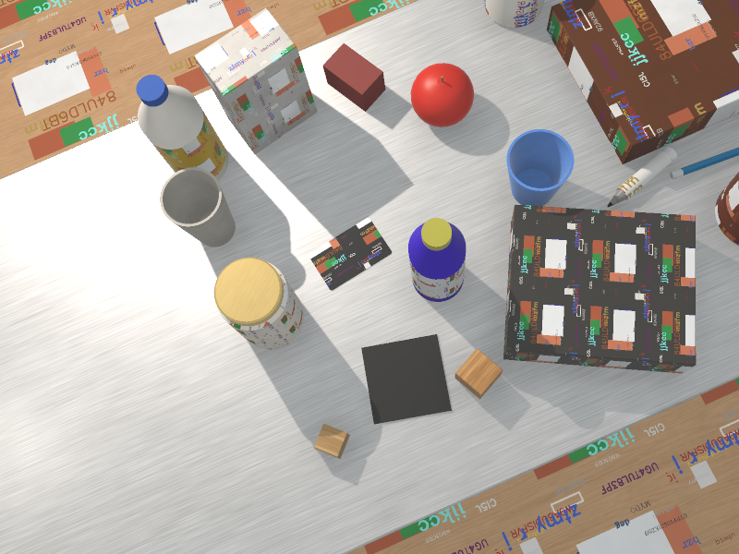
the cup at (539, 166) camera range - 40.4 inches
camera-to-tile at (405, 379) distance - 38.6 inches
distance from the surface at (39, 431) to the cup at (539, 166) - 26.0 inches
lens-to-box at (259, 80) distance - 37.0 inches
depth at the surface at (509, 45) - 42.6 inches
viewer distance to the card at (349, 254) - 40.4 inches
